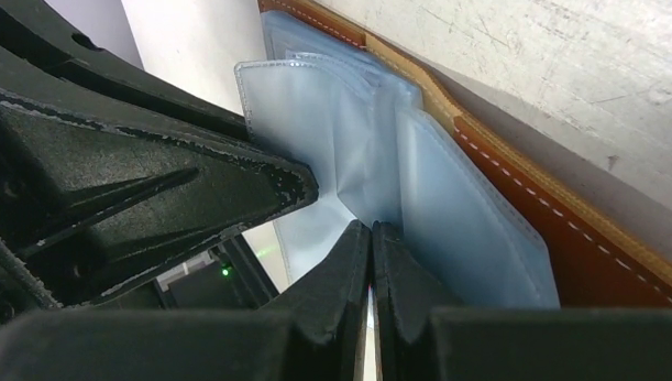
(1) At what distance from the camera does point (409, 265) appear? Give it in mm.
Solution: Approximately 102 mm.
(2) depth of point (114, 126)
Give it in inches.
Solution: Approximately 5.1 in.
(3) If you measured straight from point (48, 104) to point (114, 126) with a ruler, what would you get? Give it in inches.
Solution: Approximately 0.6 in.
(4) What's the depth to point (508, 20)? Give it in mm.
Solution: Approximately 82 mm.
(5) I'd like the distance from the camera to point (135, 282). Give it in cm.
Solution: Approximately 14.9 cm.
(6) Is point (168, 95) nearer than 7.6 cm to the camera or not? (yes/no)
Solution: No.
